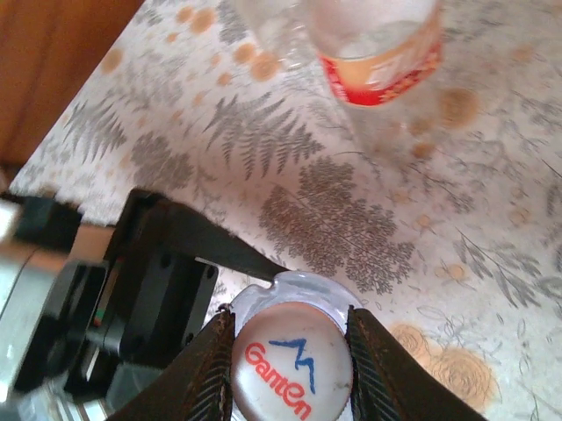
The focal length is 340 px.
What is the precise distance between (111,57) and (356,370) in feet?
2.008

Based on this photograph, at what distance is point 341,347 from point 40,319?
8.1 centimetres

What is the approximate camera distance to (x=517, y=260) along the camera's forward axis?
9.84 inches

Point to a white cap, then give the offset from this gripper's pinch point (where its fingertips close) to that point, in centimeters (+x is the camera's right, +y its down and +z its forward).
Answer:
(291, 368), offset (0.0, 0.5, -1.4)

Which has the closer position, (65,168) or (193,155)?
(193,155)

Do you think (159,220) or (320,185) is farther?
(320,185)

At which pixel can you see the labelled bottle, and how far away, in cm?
(378,53), 16.0 cm

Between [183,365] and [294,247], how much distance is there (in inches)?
10.40

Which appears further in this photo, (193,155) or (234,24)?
(234,24)

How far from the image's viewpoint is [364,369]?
7.4 centimetres

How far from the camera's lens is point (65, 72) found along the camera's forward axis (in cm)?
58.3

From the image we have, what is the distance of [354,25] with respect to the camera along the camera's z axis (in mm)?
152

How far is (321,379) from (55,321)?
79mm

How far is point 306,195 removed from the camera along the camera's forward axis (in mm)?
335

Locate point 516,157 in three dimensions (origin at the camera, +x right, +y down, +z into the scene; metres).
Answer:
(0.185, -0.045, 0.267)

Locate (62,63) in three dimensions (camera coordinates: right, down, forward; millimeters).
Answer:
(-372, -255, 573)

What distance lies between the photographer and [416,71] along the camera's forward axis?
0.181 meters

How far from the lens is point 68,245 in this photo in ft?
0.395

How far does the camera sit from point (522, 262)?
24.8cm
